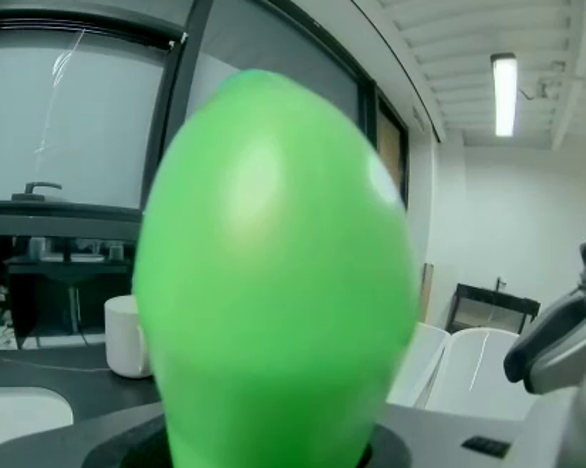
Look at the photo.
Can you tell how far pixel [147, 94] is from the camera (centimetres)? No need to be exact. -> 67 centimeters.
Tell me the distance from the viewpoint to pixel [97, 162]. Measure in centimetres. No need to be exact. -> 56 centimeters.
which is deeper pixel [88, 295] or pixel [397, 181] -> Pixel [397, 181].
depth of pixel [420, 201]
Measure in centimetres. No need to be exact. -> 247 centimeters.
